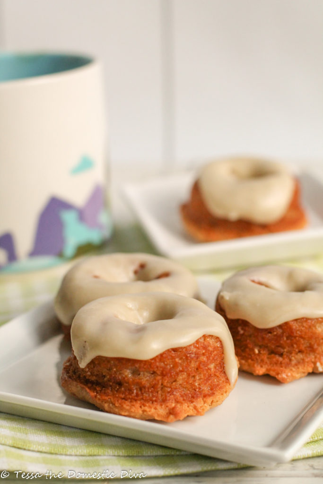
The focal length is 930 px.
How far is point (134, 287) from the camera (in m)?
0.453
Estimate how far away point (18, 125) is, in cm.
53.4
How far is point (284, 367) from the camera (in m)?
0.427
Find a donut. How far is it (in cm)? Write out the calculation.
Location: (149, 356)
Edge pixels: (73, 351), (237, 363)
Apparent size = √((237 - 73)² + (363 - 351)²) = 164 px
Physical size ≈ 7.0 cm
Distance from the camera = focal length · physical size / apparent size = 930 · 7.0 / 164 = 39.7 cm
